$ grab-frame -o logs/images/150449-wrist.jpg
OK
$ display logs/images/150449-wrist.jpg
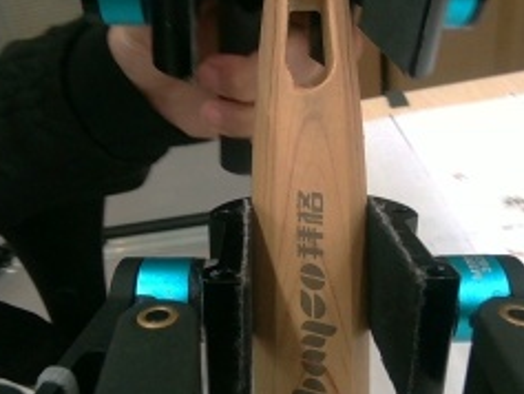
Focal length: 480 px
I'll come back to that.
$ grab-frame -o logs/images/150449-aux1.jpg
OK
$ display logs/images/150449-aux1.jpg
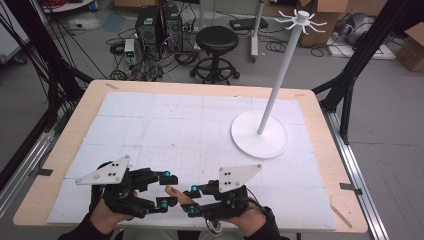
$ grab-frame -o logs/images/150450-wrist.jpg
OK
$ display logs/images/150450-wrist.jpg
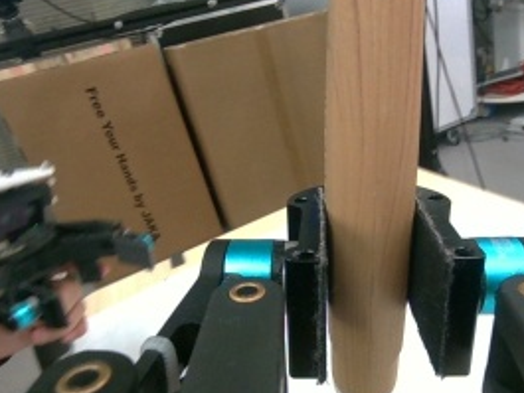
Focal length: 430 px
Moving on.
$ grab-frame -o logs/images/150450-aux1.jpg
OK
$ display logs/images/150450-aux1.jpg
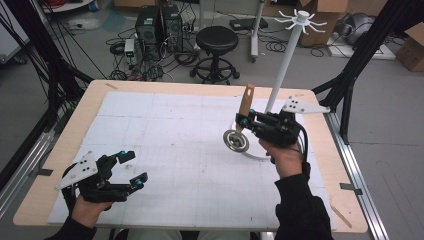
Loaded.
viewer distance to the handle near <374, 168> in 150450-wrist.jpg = 78 millimeters
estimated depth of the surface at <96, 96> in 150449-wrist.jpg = 276 millimeters
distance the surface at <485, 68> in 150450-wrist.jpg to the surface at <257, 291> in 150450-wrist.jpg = 3317 millimeters
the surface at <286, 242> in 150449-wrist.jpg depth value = 87 millimeters
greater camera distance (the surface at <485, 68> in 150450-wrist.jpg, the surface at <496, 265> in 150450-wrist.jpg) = The surface at <485, 68> in 150450-wrist.jpg
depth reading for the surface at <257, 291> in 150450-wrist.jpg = 68 millimeters
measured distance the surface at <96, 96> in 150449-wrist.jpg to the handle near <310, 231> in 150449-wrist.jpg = 225 millimeters
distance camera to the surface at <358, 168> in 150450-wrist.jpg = 79 millimeters
